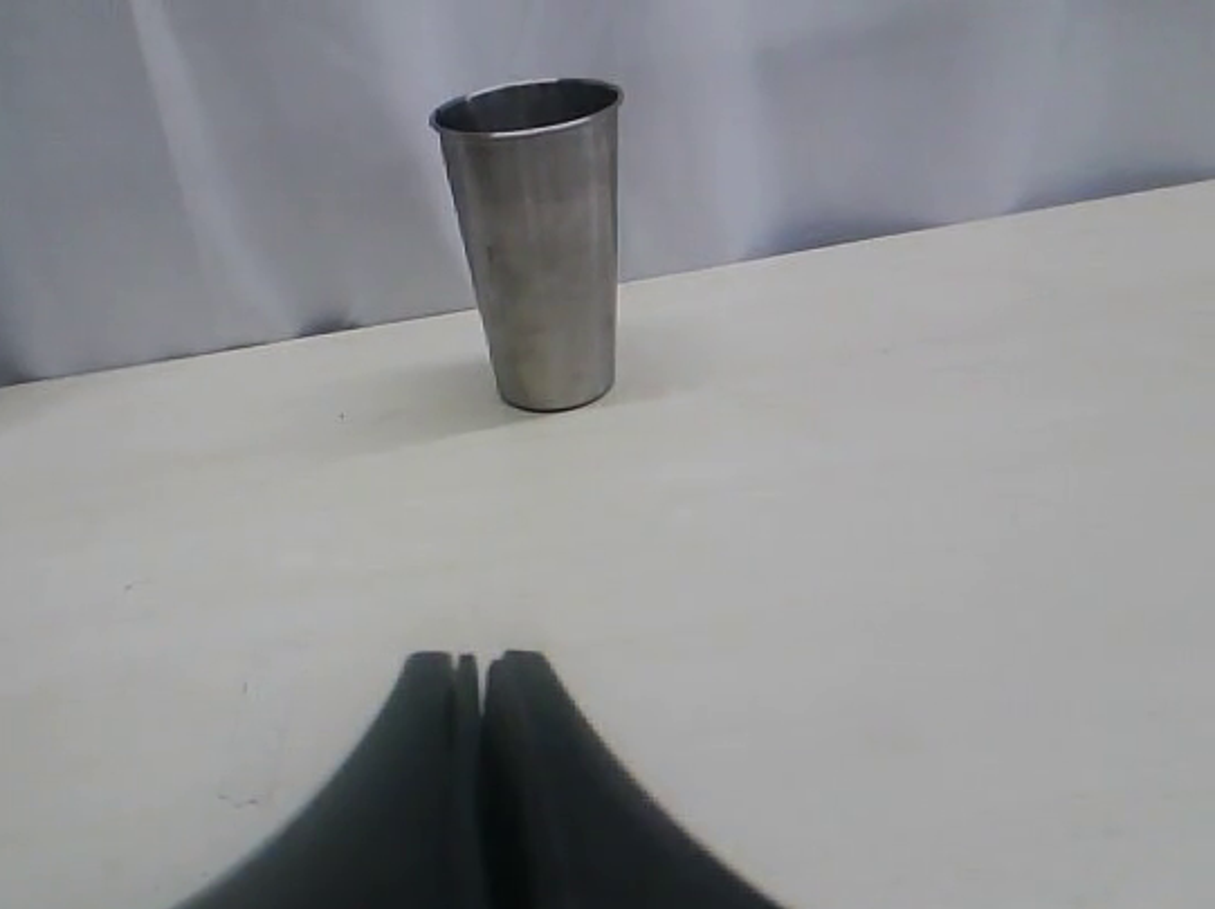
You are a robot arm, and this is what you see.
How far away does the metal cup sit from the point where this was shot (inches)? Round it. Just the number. 20
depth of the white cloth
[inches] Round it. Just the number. 24
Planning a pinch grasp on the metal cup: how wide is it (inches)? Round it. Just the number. 3
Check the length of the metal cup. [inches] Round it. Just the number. 6
